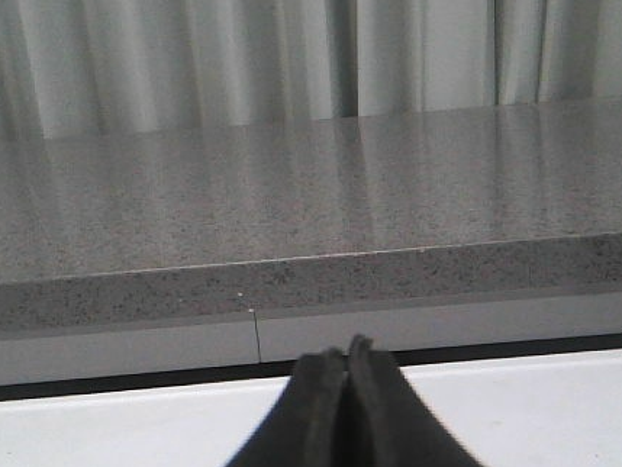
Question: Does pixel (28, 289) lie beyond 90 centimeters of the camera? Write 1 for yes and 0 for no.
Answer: 0

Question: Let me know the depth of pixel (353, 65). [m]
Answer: 1.117

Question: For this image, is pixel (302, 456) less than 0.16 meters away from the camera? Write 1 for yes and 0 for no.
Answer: 1

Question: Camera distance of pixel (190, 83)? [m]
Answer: 1.129

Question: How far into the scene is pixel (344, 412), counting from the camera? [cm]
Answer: 10.6

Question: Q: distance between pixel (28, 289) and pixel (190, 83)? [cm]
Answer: 66.4

